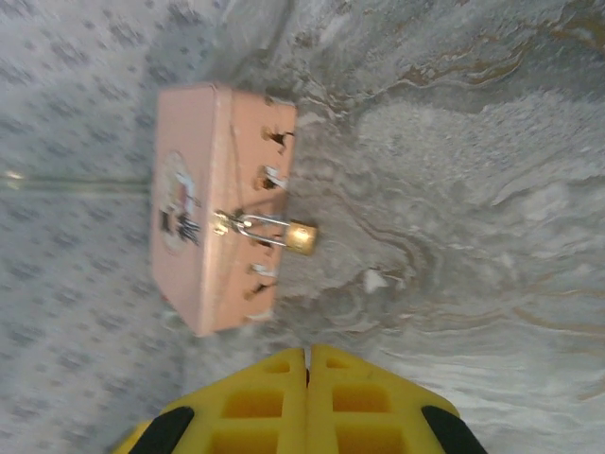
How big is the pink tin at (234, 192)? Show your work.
Actual span ~ 23.2 cm
Opposite edges: (234, 90), (234, 326)
Apparent span = 326 - 90 = 236 px
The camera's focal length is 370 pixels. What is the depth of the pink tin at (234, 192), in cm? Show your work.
Distance from the camera = focal length * actual span / apparent span = 370 * 23.2 / 236 = 36.4 cm
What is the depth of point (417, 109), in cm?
25.4
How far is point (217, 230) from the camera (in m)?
0.341
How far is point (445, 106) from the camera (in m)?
0.237
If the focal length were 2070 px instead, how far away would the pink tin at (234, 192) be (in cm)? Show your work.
Distance from the camera = focal length * actual span / apparent span = 2070 * 23.2 / 236 = 203.5 cm
